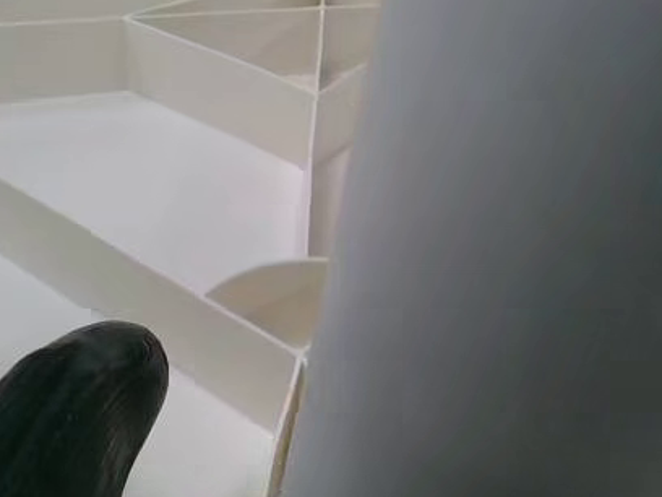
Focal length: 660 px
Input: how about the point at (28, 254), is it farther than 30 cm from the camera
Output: no
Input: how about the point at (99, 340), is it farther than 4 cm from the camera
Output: yes
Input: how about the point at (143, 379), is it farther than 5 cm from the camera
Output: yes
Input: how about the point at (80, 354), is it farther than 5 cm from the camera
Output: yes
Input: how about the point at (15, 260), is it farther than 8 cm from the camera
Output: yes
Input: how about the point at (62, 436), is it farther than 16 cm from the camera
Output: no
